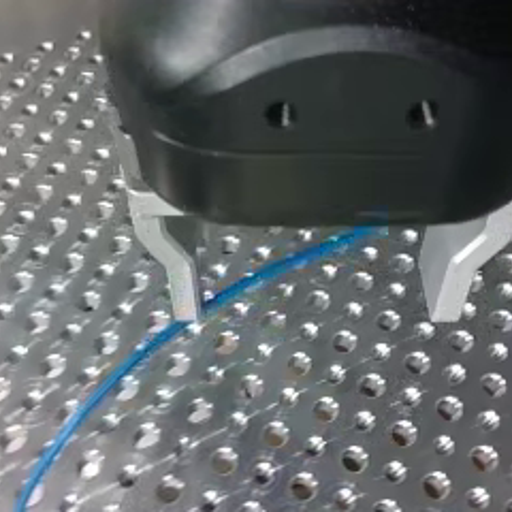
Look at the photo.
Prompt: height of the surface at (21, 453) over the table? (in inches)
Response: 0.0

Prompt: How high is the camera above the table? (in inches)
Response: 8.7

